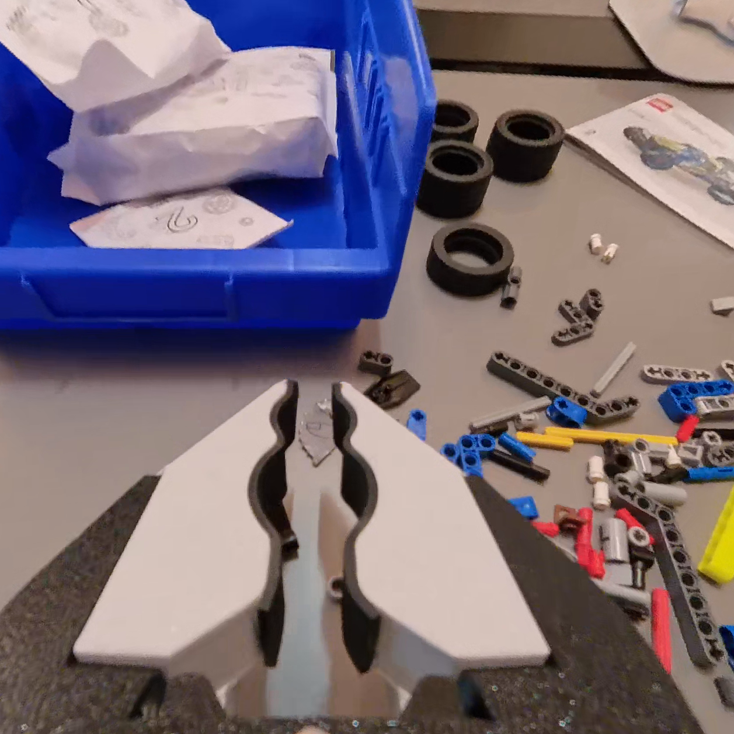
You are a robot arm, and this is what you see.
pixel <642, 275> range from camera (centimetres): 28.7
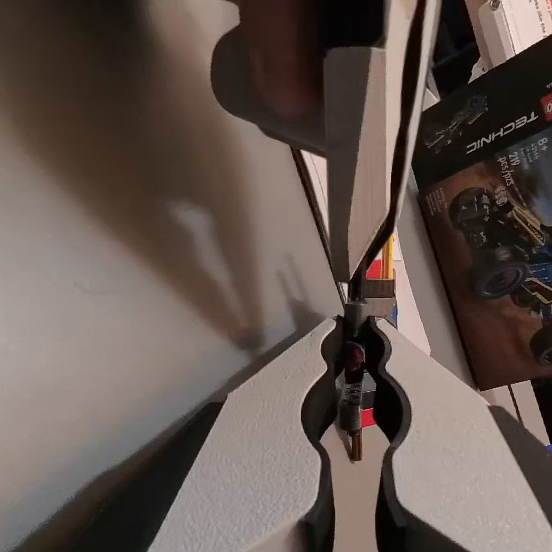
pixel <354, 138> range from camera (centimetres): 12.3
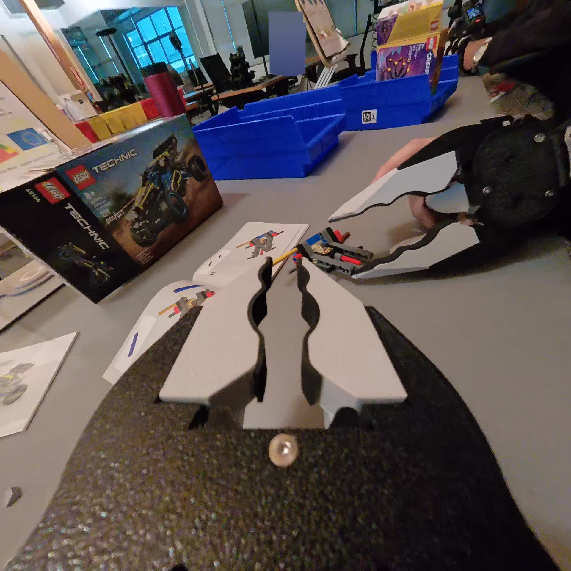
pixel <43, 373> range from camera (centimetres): 24.2
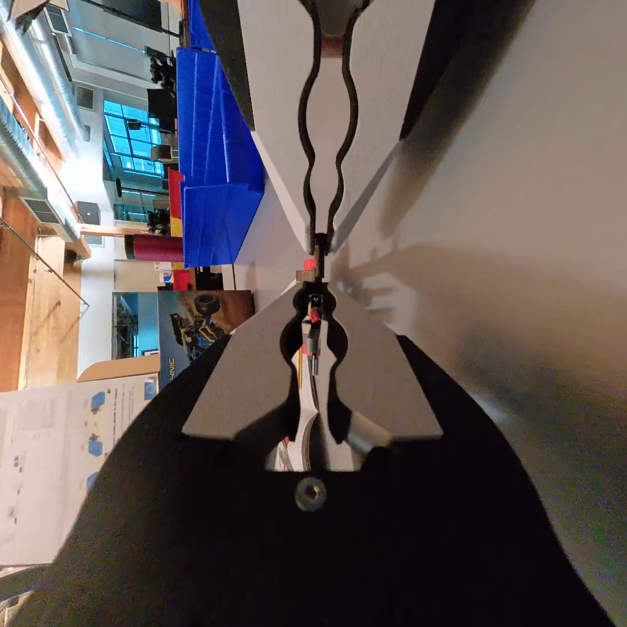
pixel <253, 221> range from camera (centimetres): 43.0
